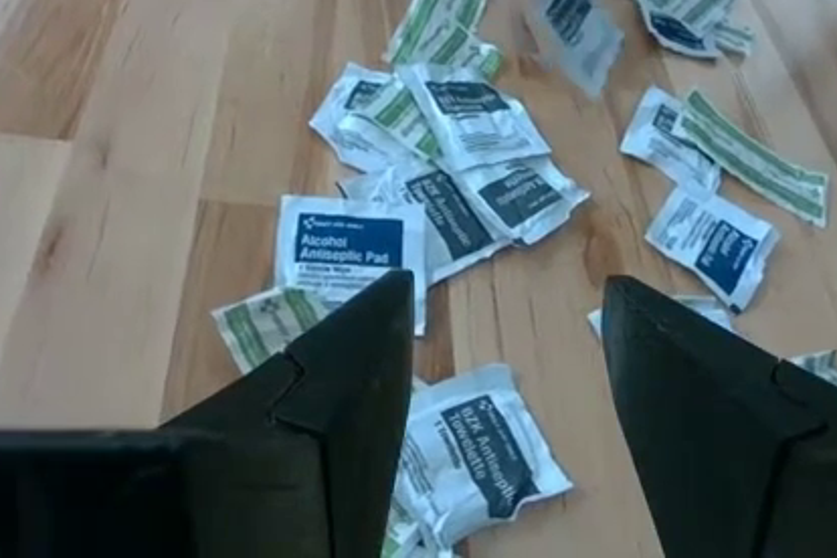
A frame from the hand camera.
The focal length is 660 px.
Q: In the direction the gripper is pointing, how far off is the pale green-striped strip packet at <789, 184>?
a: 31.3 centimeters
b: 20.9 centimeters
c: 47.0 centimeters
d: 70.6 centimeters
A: b
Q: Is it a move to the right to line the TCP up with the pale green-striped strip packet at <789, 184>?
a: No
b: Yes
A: b
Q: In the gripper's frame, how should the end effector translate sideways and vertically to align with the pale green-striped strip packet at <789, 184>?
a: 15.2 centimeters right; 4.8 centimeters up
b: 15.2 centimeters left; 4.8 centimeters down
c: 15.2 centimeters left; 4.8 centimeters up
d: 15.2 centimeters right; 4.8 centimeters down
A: d
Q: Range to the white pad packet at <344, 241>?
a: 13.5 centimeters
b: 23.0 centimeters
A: b
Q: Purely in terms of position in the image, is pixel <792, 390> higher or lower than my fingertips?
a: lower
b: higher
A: a
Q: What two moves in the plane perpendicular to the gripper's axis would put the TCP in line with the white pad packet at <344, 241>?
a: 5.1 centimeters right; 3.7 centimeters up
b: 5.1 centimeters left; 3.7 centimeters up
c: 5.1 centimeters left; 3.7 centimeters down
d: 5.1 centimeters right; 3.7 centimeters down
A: c
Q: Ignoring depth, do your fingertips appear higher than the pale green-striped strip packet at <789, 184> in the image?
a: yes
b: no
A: b
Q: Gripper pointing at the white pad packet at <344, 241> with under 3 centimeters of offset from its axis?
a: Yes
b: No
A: b
